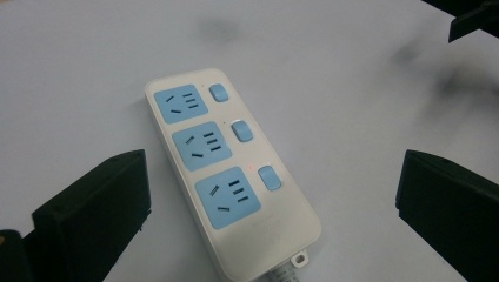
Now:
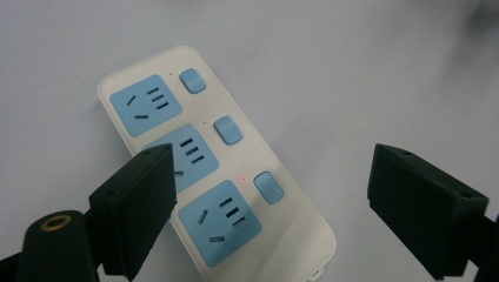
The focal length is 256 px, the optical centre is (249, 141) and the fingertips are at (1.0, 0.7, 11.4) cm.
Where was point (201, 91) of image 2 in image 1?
[225, 100]
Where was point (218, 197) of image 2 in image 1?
[228, 178]
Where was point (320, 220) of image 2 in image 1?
[309, 209]
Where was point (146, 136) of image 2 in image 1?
[178, 125]
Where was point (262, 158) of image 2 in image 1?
[267, 156]
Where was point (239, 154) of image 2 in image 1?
[249, 149]
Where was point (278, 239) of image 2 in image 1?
[273, 217]
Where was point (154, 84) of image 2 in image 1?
[189, 90]
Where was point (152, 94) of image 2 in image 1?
[186, 97]
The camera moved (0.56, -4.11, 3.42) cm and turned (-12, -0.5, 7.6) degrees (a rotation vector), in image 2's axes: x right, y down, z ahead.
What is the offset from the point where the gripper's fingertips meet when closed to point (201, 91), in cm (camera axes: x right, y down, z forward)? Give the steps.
Match in image 1: (225, 100)
Lens distortion: small
With the camera's turn undone = (225, 100) rotated by (12, 0.5, -7.6) degrees = (217, 46)
Disparity in y = 46 − 91 = -45 px
Pixels from centre = 46 − 141 = -95 px
Depth = (focal length × move down − pixels from centre × move ahead) / disparity = (256 × (-4.11) − (-95) × 3.42) / (-45) = (-1052.16 − (-324.9)) / (-45) = -727.26 / (-45) = 16.2 cm
Right of the camera = (x − centre x) × depth / focal length = (201 − 249) × 16.2 / 256 = -3.0 cm
Down from the camera = (y − centre y) × depth / focal length = (91 − 141) × 16.2 / 256 = -3.2 cm
From the fingertips = (right, down, depth) − fingertips = (-3.0, -3.2, 16.2) − (1.0, 0.7, 11.4) = (-4.0, -3.9, 4.8) cm
Between the fingers? no
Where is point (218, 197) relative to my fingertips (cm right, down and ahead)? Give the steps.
Match in image 1: (228, 178)
Lens distortion: small
With the camera's turn undone = (228, 178) rotated by (12, 0.5, -7.6) degrees = (232, 127)
Disparity in y = 127 − 197 = -70 px
Pixels from centre = 127 − 141 = -14 px
Depth = (focal length × move down − pixels from centre × move ahead) / disparity = (256 × (-4.11) − (-14) × 3.42) / (-70) = (-1052.16 − (-47.88)) / (-70) = -1004.28 / (-70) = 14.3 cm
Right of the camera = (x − centre x) × depth / focal length = (218 − 249) × 14.3 / 256 = -1.7 cm
Down from the camera = (y − centre y) × depth / focal length = (197 − 141) × 14.3 / 256 = 3.1 cm
From the fingertips = (right, down, depth) − fingertips = (-1.7, 3.1, 14.3) − (1.0, 0.7, 11.4) = (-2.7, 2.4, 2.9) cm
Between the fingers? no
